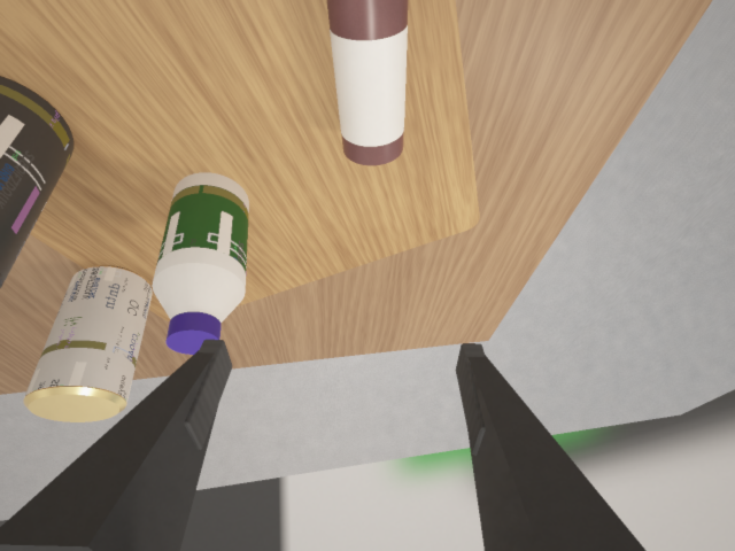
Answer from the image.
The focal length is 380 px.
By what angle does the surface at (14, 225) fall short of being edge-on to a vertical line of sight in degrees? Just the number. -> 0
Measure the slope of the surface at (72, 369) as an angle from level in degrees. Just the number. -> 90
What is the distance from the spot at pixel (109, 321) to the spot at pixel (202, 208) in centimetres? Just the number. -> 14.0
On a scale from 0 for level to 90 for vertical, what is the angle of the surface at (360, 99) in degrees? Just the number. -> 26
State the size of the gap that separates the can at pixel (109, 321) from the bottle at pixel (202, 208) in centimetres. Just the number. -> 8.7
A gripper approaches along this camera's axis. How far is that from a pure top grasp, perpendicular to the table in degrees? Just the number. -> 53
